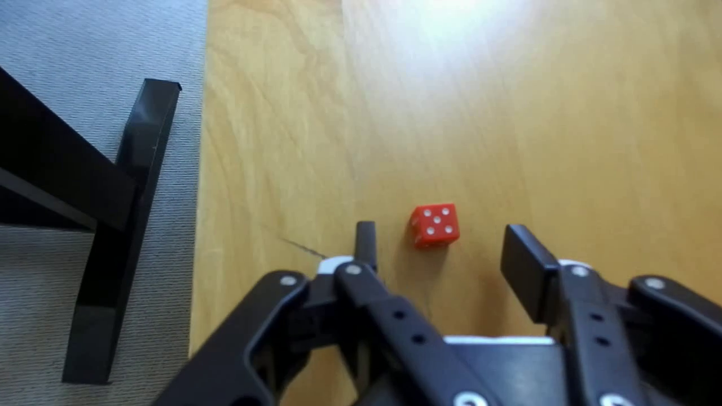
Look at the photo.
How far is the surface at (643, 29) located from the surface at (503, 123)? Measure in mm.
Estimated: 106 mm.
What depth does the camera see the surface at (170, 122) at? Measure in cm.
Estimated at 96.7 cm.
